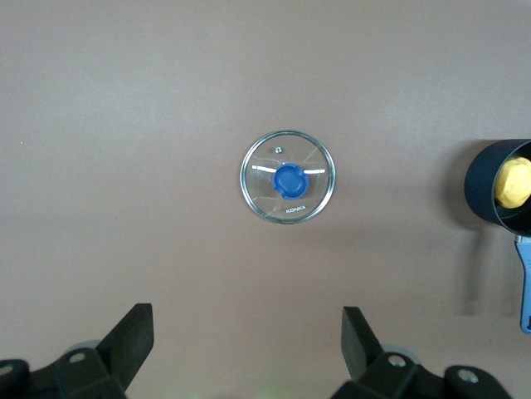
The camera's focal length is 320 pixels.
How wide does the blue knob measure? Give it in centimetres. 6.1 centimeters
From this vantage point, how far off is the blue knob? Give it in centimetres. 55.4 centimeters
